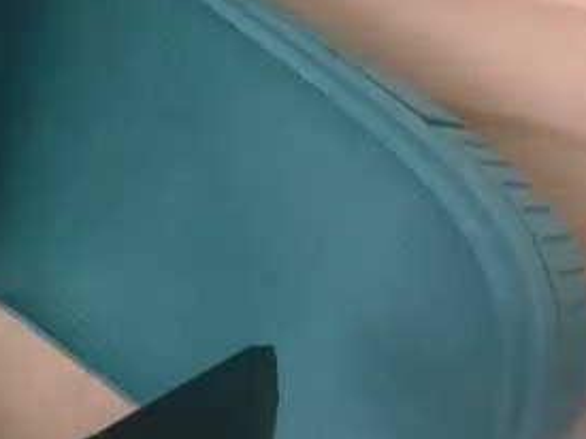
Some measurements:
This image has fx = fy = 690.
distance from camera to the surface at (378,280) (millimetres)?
It's 119 mm away.
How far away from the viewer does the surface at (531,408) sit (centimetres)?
9.7 cm.
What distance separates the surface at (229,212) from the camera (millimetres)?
The depth is 140 mm.
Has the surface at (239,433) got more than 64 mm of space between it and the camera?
yes
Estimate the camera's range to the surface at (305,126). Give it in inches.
The surface at (305,126) sits about 4.9 in away.
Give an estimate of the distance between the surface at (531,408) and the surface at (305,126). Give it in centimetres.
It comes to 6.2 cm.
